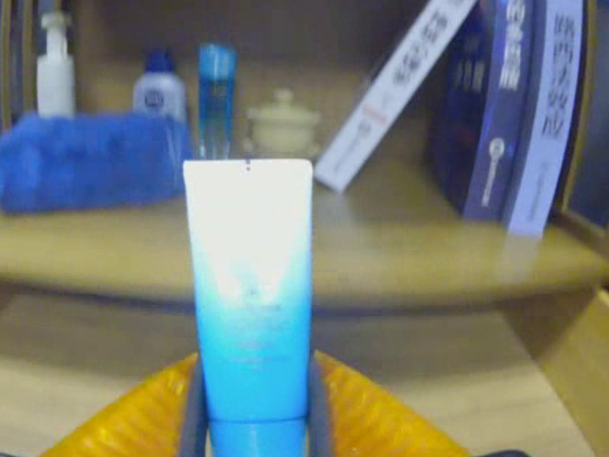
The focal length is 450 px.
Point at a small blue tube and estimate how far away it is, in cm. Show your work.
Position in the image: (247, 196)
Edge pixels: (197, 317), (309, 317)
Size in pixels = 309 - 197 = 112 px
Actual size ≈ 3.3 cm
Distance from the camera = focal length · actual size / size in pixels = 450 · 3.3 / 112 = 13.3 cm
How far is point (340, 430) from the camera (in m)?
0.096
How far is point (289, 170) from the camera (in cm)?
12.7
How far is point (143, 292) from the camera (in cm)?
24.1
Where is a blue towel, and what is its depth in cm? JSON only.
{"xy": [89, 162], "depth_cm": 31.5}
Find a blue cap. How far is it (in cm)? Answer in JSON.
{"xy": [259, 449], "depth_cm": 11.4}
